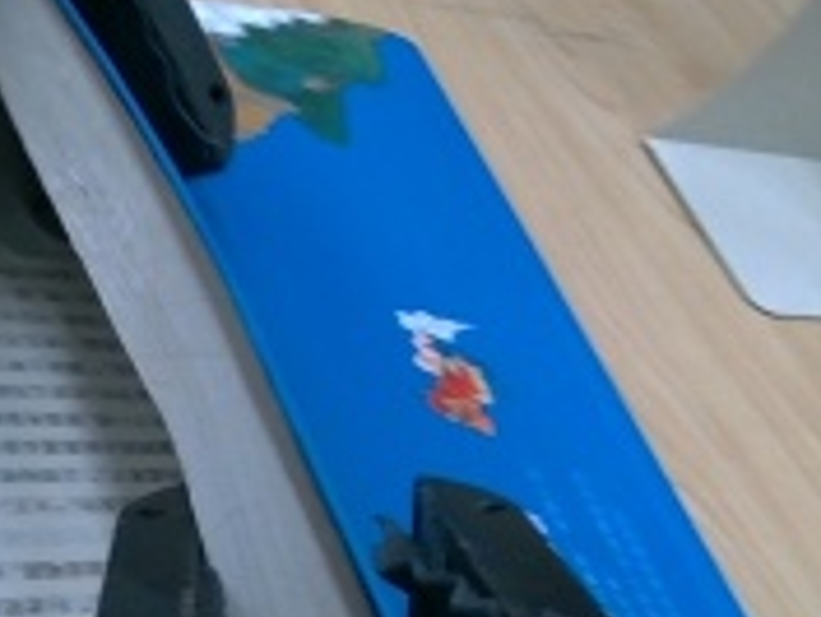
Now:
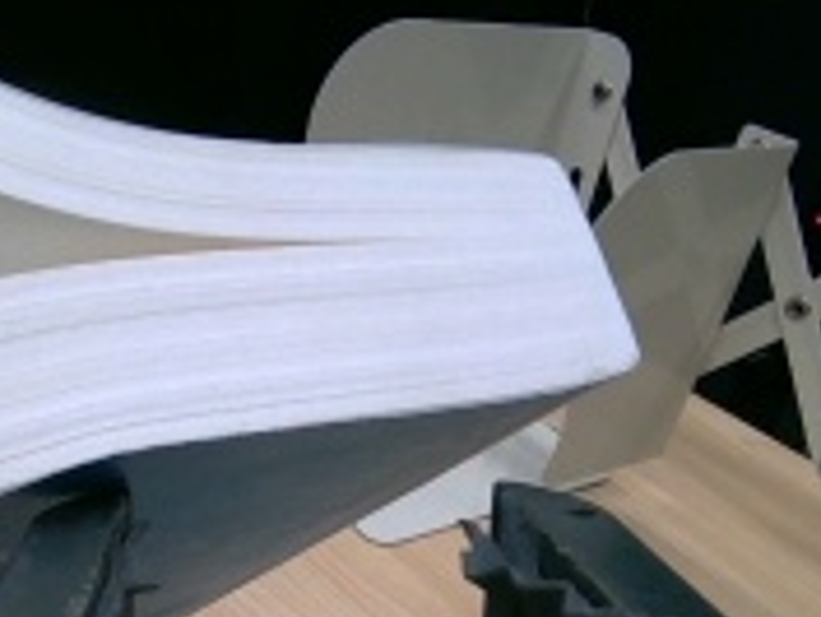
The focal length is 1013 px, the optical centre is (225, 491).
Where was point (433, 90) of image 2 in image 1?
out of view
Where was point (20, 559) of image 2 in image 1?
on the gripper
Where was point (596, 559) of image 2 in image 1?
on the gripper
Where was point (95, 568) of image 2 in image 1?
on the gripper
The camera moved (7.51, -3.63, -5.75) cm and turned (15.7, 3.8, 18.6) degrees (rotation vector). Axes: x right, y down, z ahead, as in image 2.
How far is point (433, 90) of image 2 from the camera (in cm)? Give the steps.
Match in image 1: out of view, so can't triangulate
Estimated depth ≈ 39.8 cm
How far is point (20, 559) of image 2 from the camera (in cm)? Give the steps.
Match in image 1: it moves with the camera, so can't triangulate
Estimated depth ≈ 8.3 cm
